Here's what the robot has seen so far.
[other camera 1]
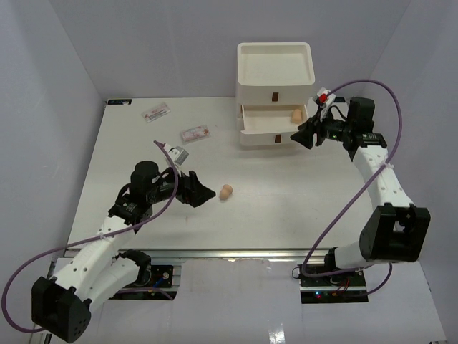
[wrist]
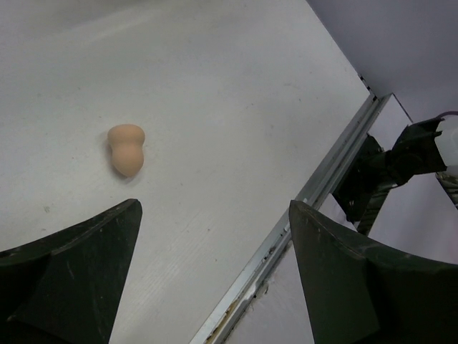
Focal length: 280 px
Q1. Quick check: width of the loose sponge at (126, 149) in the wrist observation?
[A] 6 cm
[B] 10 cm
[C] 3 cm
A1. C

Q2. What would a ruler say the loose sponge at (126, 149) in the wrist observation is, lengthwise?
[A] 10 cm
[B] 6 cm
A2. B

